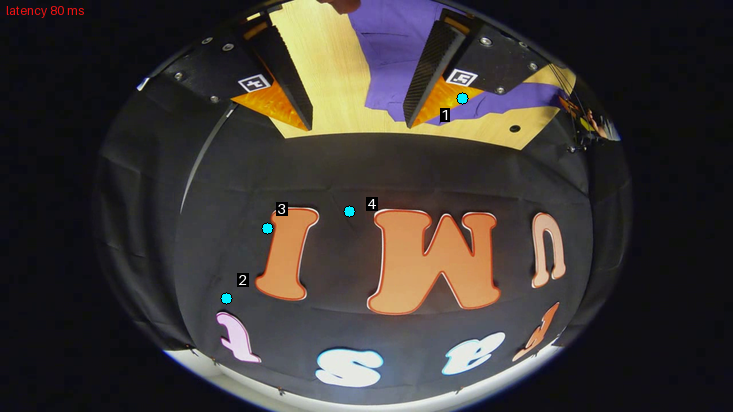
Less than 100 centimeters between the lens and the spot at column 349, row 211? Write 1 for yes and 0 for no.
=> 1
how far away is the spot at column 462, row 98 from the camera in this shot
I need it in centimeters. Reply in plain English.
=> 9 centimeters.
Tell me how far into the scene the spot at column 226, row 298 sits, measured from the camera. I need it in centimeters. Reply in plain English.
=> I'd say 38 centimeters.
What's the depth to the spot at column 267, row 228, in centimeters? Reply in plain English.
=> Approximately 50 centimeters.
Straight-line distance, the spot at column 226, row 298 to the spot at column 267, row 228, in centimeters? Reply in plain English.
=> ~33 centimeters
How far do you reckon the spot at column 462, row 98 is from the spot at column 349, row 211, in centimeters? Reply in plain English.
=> 44 centimeters or so.
